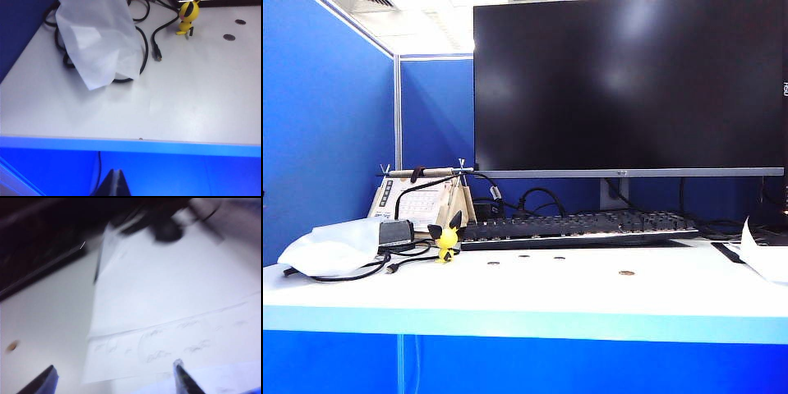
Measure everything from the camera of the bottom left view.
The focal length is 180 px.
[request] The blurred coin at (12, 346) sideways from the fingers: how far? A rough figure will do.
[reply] 20 cm left
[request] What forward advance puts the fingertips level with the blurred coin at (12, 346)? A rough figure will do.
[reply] 16 cm
